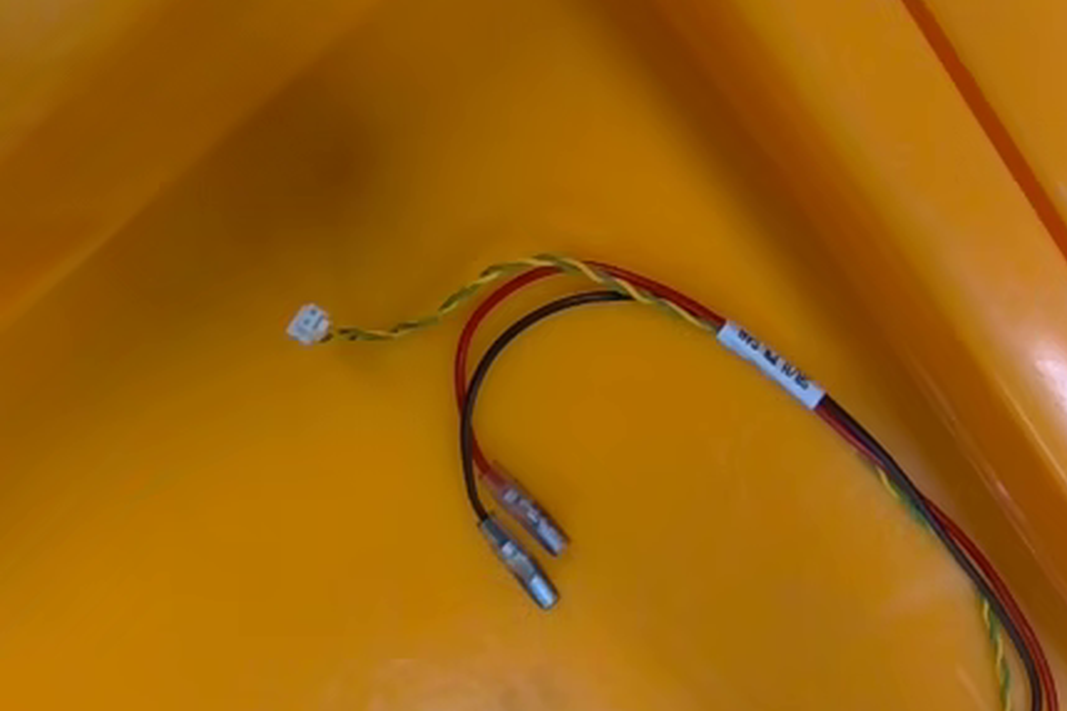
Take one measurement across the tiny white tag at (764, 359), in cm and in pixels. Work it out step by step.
True size ≈ 2.3 cm
Edges: (721, 327), (819, 400)
Size in pixels = √((819 - 721)² + (400 - 327)²) = 122 px
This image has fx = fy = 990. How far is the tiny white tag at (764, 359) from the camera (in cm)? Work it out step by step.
Depth = focal length × true size / size in pixels = 990 × 2.3 / 122 = 18.7 cm
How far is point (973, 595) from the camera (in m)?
0.20
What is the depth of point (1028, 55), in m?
0.11
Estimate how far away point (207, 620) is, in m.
0.21
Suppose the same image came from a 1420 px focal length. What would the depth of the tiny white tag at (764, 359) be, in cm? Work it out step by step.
Depth = focal length × true size / size in pixels = 1420 × 2.3 / 122 = 26.8 cm
